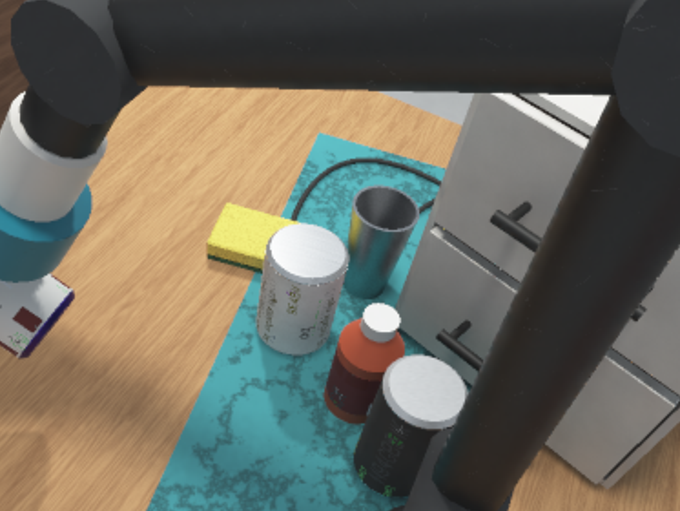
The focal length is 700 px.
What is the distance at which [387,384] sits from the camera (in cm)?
51.5

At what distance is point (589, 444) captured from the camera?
0.60 m

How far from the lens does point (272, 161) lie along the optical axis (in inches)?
34.17

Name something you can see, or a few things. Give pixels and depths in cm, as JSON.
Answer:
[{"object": "can", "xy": [407, 422], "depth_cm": 49.9}, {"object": "bottle", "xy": [363, 362], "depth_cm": 56.7}]

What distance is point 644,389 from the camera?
537mm

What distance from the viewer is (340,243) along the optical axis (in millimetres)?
627

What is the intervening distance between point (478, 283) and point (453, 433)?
0.23m

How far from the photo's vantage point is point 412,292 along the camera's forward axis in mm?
667

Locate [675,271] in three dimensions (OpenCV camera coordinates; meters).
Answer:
(0.223, 0.012, 0.479)

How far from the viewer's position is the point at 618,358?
549 mm

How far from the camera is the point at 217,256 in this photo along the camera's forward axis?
0.73m

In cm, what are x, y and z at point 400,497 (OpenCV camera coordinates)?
(5.0, 20.4, 57.7)

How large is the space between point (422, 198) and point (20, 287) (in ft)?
1.66
